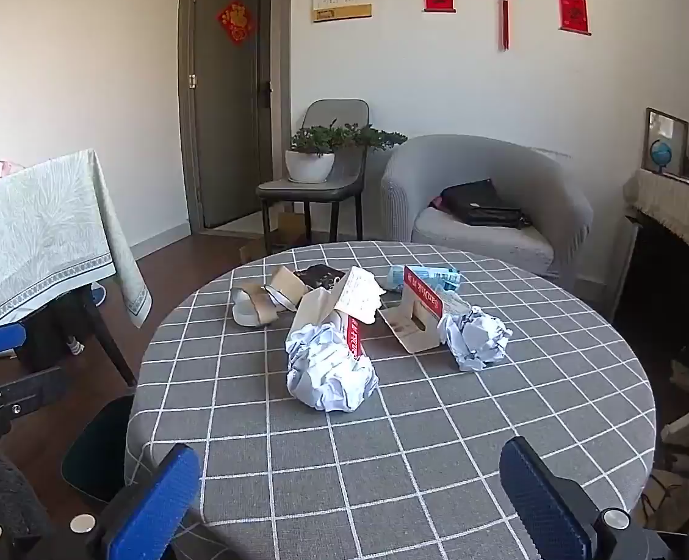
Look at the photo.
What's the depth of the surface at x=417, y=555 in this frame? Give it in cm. 14.2
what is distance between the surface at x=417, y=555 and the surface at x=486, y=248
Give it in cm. 110.0
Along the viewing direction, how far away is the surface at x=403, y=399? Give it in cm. 25.2
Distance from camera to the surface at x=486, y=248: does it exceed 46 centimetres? yes
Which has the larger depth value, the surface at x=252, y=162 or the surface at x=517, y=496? surface at x=252, y=162
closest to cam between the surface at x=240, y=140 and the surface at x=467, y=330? surface at x=467, y=330
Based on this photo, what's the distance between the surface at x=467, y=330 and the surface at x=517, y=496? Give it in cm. 19.8
